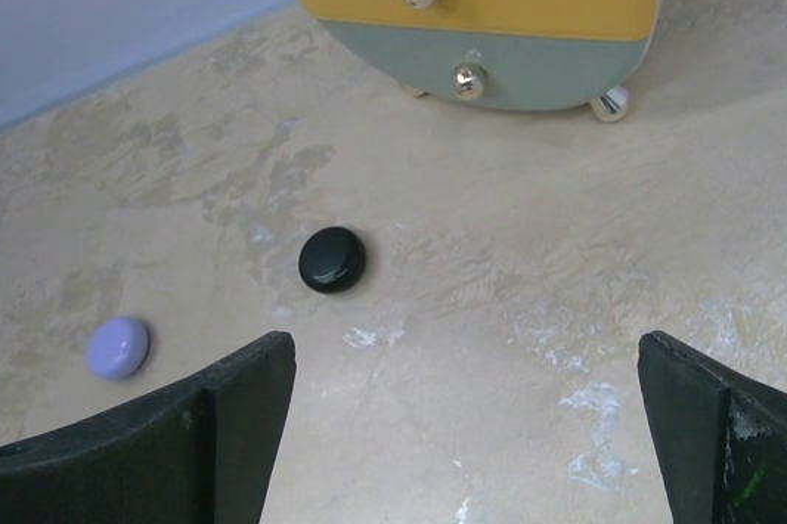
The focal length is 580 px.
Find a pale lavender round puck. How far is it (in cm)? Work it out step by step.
Location: (117, 349)
Opposite edges: (117, 318), (117, 380)
Span in the image = 380 - 318 = 62 px
True span ≈ 4.7 cm
Depth = focal length * true span / span in the image = 580 * 4.7 / 62 = 44.0 cm
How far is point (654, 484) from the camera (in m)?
0.303
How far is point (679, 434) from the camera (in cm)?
12.2
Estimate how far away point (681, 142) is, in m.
0.365
